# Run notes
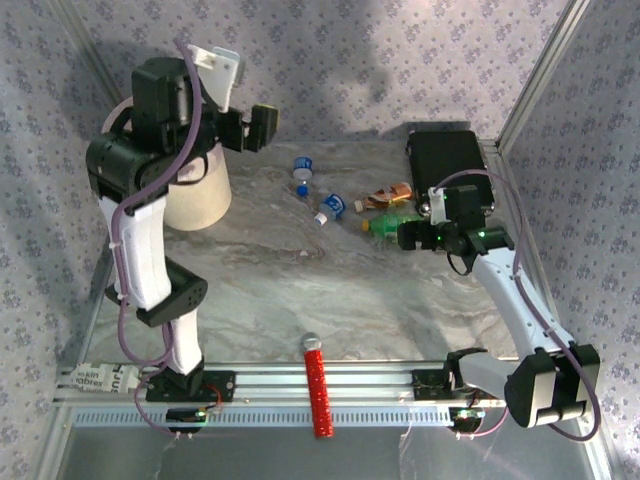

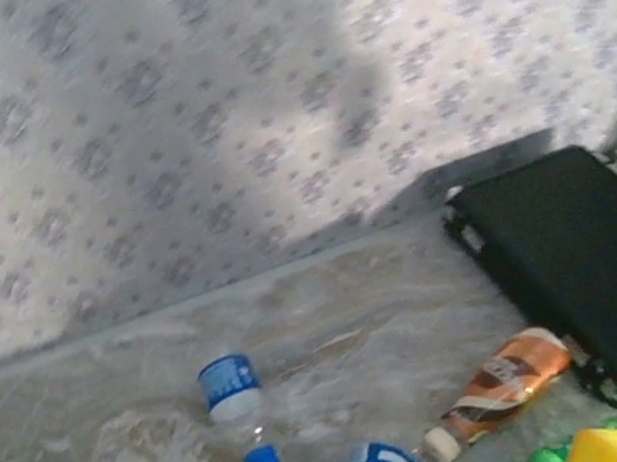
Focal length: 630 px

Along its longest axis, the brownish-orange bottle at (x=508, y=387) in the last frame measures 16.9 cm.
